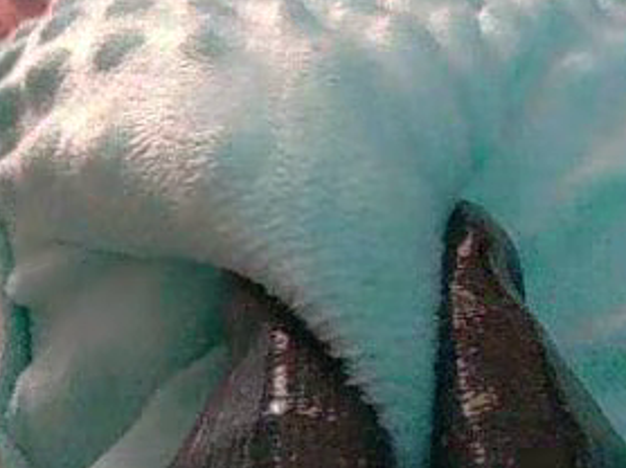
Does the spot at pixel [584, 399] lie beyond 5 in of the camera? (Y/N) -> N
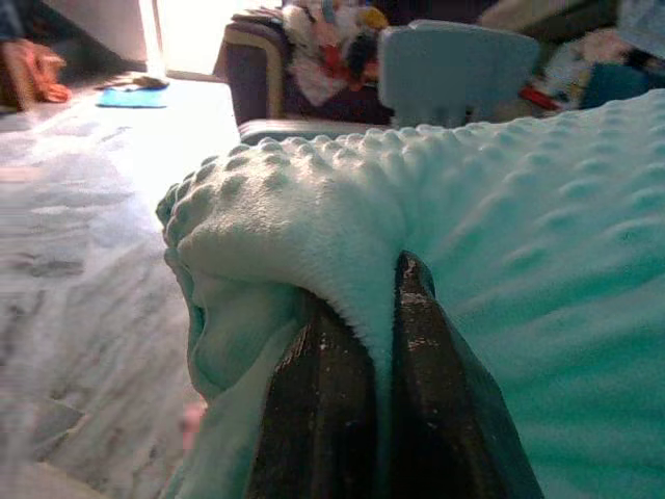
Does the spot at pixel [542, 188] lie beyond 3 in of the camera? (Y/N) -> Y
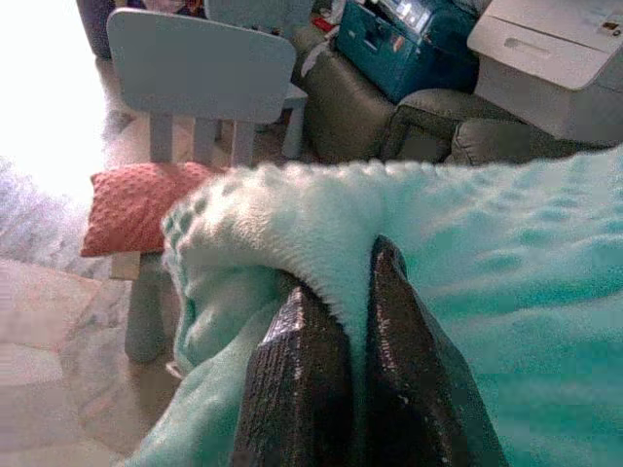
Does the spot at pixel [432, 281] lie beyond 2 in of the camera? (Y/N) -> Y
